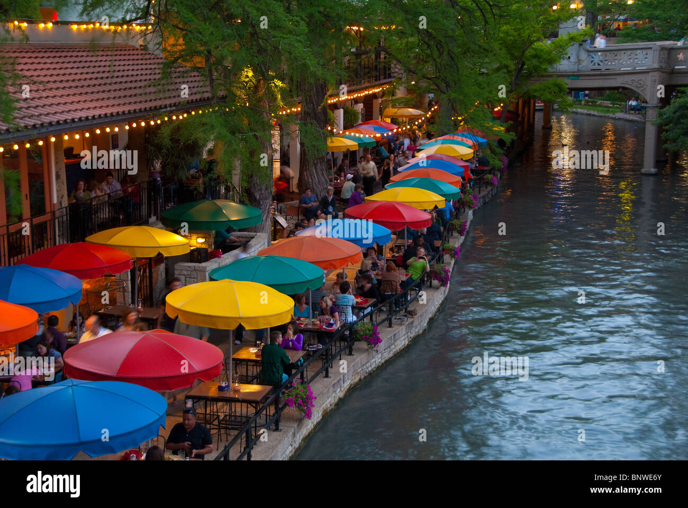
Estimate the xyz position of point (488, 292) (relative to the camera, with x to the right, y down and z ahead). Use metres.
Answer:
(3.81, 1.02, 22.00)

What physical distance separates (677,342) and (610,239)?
35.1 feet

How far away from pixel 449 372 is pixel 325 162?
12.8 metres

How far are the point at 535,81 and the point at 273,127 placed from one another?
108 feet

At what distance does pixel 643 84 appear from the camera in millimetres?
43031

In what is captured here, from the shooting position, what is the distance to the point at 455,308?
20469 mm

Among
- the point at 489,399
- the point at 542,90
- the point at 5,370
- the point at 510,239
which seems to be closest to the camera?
the point at 5,370

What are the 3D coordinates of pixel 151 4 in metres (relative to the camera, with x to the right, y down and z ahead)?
(-4.19, -5.42, 18.12)

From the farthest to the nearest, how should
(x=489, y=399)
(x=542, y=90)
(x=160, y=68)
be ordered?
1. (x=542, y=90)
2. (x=160, y=68)
3. (x=489, y=399)

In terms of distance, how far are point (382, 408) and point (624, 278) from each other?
1185 centimetres

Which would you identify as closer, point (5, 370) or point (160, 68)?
point (5, 370)

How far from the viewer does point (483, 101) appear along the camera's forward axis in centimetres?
3088

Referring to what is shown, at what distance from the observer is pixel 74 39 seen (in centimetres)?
2041

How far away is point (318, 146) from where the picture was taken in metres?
18.8

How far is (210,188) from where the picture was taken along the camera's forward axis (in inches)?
827

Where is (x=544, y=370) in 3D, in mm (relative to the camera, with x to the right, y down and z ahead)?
(3909, 2277, 16297)

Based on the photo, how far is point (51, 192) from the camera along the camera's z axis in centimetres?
1662

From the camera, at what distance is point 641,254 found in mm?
26438

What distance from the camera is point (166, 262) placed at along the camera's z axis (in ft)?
61.1

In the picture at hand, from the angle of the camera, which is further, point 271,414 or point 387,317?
point 387,317

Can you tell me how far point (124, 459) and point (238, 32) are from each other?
9.79m

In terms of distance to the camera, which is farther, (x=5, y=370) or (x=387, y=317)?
(x=387, y=317)

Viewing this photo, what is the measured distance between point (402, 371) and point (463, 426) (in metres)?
2.77
